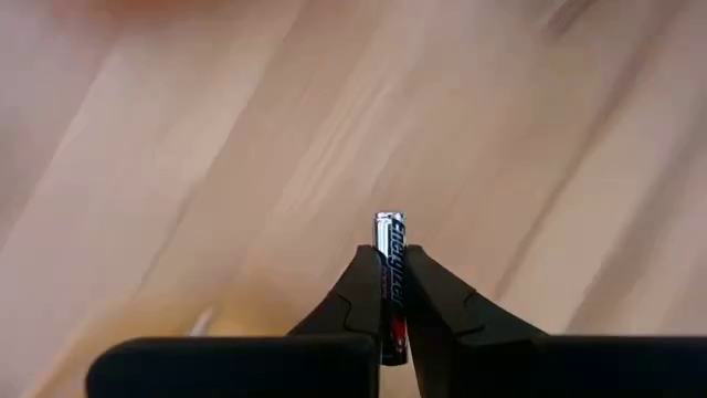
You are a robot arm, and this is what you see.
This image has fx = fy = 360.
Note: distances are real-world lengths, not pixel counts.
The spot at pixel (69, 79) lies at a distance from the spot at pixel (571, 348) of about 0.30 m.
The depth of the spot at pixel (102, 142) is 0.23 m.
Along the camera's viewing axis, the spot at pixel (245, 122) is 0.23 m out.
The distance between the lens and the spot at pixel (69, 79) is 0.23 m.
The estimated depth of the spot at pixel (30, 197) from the camera is 0.23 m.
Of the spot at pixel (571, 348) and the spot at pixel (7, 206), the one sitting further away is the spot at pixel (7, 206).
The spot at pixel (307, 140) lies at roughly 0.22 m from the camera.
The distance from the spot at pixel (307, 140) to the spot at pixel (102, 142) is 0.13 m.
